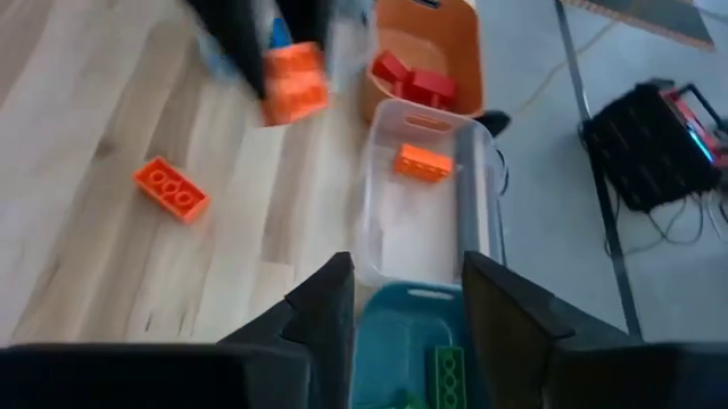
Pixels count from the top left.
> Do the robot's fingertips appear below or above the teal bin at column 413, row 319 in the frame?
Above.
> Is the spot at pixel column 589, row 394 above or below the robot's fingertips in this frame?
Below.
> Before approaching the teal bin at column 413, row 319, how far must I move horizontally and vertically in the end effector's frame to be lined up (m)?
Right by 0.04 m, then down by 0.20 m.
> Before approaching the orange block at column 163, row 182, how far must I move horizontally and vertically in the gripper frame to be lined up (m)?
Left by 0.21 m, then down by 0.05 m.
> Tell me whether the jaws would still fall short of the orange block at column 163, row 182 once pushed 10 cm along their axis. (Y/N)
Y.
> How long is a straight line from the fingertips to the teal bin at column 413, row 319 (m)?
About 0.31 m.
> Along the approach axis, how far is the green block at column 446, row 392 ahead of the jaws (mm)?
About 177 mm.
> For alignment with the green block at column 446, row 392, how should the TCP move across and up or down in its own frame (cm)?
Right by 7 cm, then down by 24 cm.
